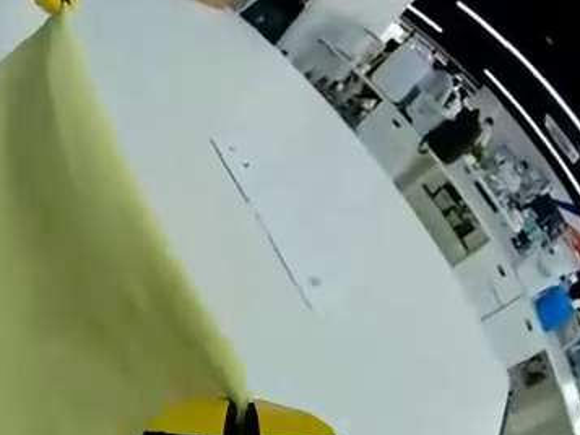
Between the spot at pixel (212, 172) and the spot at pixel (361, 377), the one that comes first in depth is the spot at pixel (361, 377).
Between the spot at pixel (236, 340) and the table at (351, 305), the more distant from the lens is the table at (351, 305).
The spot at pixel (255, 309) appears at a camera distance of 35 cm.
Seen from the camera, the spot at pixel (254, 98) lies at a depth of 70 cm.
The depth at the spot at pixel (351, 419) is 33 cm.
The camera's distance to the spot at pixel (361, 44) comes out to 237 cm.
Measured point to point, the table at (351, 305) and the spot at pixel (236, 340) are 20 cm apart.
